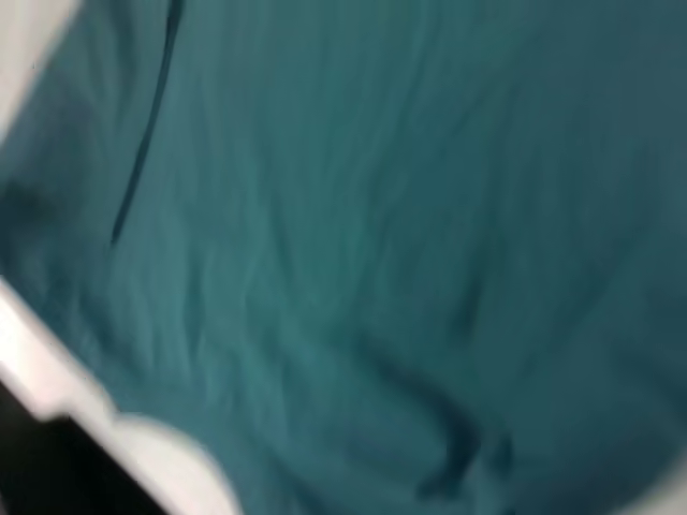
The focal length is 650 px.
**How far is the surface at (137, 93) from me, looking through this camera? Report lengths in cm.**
approx. 42.9 centimetres

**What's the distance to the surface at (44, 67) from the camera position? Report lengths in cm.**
approx. 52.6 centimetres

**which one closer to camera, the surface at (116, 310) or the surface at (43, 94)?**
the surface at (116, 310)

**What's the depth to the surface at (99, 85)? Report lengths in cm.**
approx. 46.5 centimetres

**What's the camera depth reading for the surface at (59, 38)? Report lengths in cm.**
approx. 51.0 centimetres

